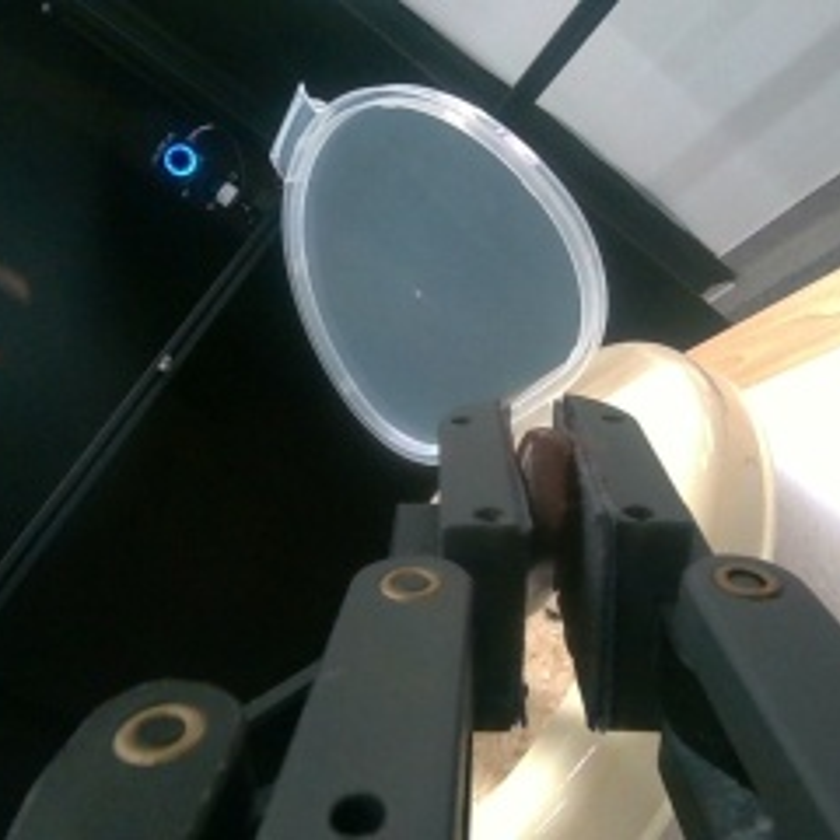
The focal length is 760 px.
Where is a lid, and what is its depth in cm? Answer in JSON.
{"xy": [442, 253], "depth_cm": 26.2}
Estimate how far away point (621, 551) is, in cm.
7.8
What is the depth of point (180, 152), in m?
1.463
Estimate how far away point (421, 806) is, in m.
0.048
